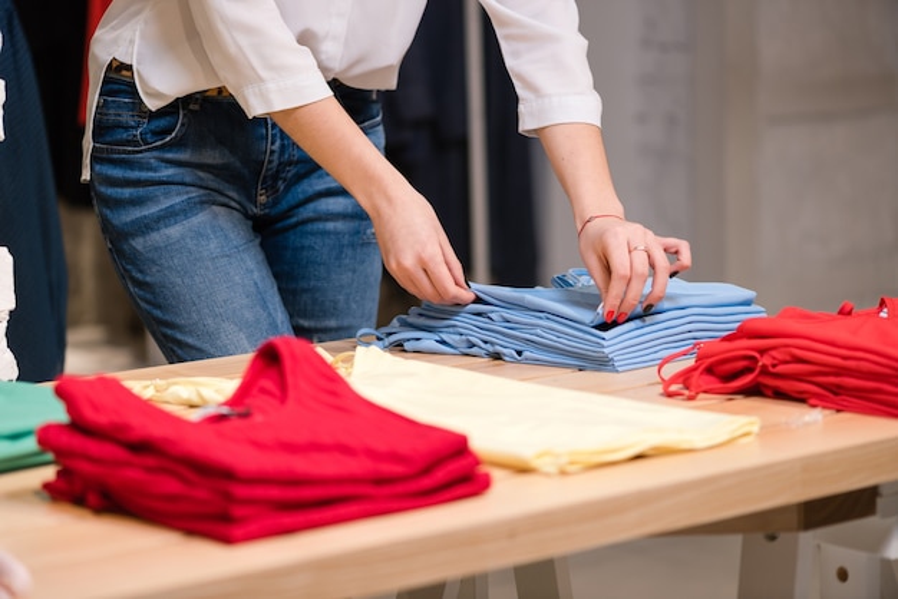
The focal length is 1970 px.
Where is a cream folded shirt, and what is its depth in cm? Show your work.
Position in the image: (507, 414)
Edge pixels: (128, 384), (756, 432)
Size in the image = √((756 - 128)² + (432 - 384)²) = 630 px
Physical size ≈ 51.8 cm
Distance from the camera = focal length · physical size / size in the image = 1970 · 51.8 / 630 = 162.0 cm
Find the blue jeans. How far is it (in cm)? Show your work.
Position in the image: (228, 224)
Edge pixels: (93, 129), (372, 321)
Size in the image = √((372 - 93)² + (321 - 129)²) = 339 px
Physical size ≈ 36.6 cm
Distance from the camera = focal length · physical size / size in the image = 1970 · 36.6 / 339 = 212.7 cm
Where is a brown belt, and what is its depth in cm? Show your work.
Position in the image: (129, 75)
Edge pixels: (108, 66), (230, 95)
Size in the image = √((230 - 108)² + (95 - 66)²) = 125 px
Physical size ≈ 13.5 cm
Distance from the camera = focal length · physical size / size in the image = 1970 · 13.5 / 125 = 212.8 cm
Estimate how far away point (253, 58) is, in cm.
197.4
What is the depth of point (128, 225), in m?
2.12
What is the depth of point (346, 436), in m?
1.45
